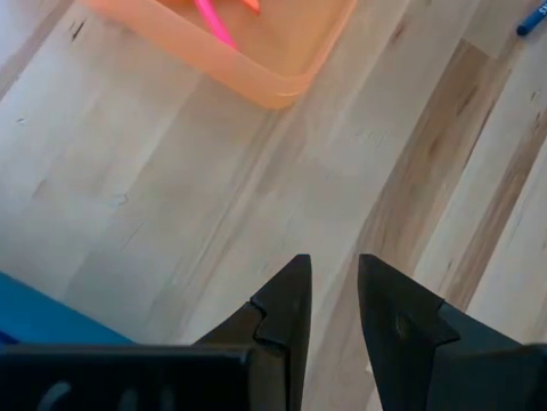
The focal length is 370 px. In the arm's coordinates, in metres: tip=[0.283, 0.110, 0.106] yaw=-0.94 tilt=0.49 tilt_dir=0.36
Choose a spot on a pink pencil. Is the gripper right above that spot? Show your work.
Pink pencil: pixel (214, 21)
Spot straight below the gripper: (297, 263)
Error right in the picture ≈ -0.053 m
Error up in the picture ≈ 0.154 m
Picture right, in the arm's axes = (cos(yaw), sin(yaw)) = (cos(-0.94), sin(-0.94)) = (0.590, -0.808)
Picture up, in the arm's axes = (-sin(yaw), cos(yaw)) = (0.808, 0.590)
Move = error right × picture right + error up × picture up = -0.053 × (0.590, -0.808) + 0.154 × (0.808, 0.590) = (0.093, 0.134) m
Goal = tip + move = (0.283, 0.110) + (0.093, 0.134) = (0.376, 0.244) m
Length of the move = √(0.093² + 0.134²) = 0.163 m
Lined up (within 0.02 m)? 0.163 ≥ 0.02, so no
